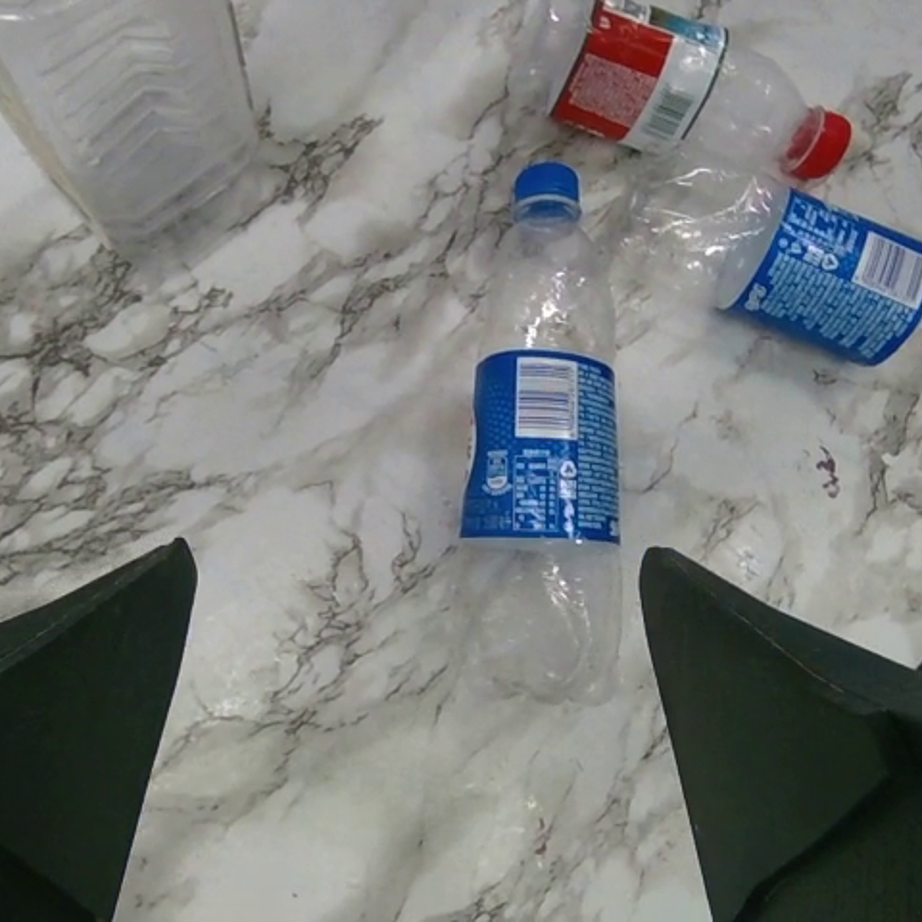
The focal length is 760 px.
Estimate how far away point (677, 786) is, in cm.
32.7
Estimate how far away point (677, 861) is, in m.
0.319
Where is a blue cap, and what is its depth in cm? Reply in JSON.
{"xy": [546, 185], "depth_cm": 33.7}
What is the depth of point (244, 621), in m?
0.324
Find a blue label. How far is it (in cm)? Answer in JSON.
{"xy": [544, 473], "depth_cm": 29.7}
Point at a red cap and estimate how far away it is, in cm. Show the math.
Position in the image: (819, 141)
Edges: (795, 135), (840, 160)
Apparent size = √((840 - 795)² + (160 - 135)²) = 51 px
Real size ≈ 2.6 cm
Distance = focal length × real size / apparent size = 760 × 2.6 / 51 = 38.7 cm
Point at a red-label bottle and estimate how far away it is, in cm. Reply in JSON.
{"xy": [646, 73], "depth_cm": 34.6}
